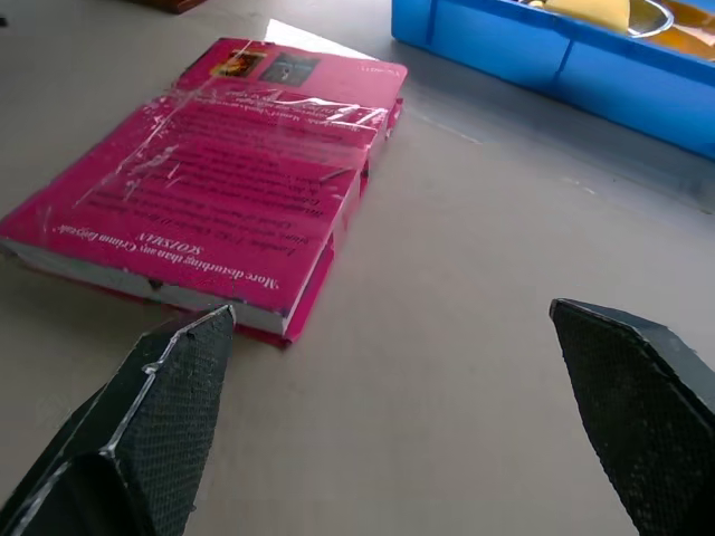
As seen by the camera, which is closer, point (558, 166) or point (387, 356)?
point (387, 356)

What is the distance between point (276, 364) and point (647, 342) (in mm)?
121

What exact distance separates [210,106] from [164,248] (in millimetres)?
99

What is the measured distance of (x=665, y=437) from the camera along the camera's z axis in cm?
6.4

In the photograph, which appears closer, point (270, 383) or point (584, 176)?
point (270, 383)

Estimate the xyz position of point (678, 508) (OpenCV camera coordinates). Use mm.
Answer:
(46, 34, 62)

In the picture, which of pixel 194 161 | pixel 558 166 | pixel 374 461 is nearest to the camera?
pixel 374 461

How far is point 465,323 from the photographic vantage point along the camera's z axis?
0.178 m

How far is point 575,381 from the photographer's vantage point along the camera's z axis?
9.2 cm

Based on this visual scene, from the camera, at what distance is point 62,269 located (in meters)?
0.172

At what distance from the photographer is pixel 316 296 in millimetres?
180

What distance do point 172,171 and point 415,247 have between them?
113mm

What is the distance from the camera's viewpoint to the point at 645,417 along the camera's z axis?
6.9 centimetres

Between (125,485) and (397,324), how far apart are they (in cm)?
12.9

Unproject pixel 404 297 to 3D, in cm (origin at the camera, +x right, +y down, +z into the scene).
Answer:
(2.3, 1.3, 18.6)

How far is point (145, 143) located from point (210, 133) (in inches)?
1.18

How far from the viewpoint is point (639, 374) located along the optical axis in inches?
2.77

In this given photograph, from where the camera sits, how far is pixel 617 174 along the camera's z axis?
0.253 meters

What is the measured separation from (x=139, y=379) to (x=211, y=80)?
0.731ft

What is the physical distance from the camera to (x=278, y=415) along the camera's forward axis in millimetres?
150

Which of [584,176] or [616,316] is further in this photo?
[584,176]

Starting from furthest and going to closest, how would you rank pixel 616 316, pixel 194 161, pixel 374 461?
1. pixel 194 161
2. pixel 374 461
3. pixel 616 316

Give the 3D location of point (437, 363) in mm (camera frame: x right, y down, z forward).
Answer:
(32, 36, 166)
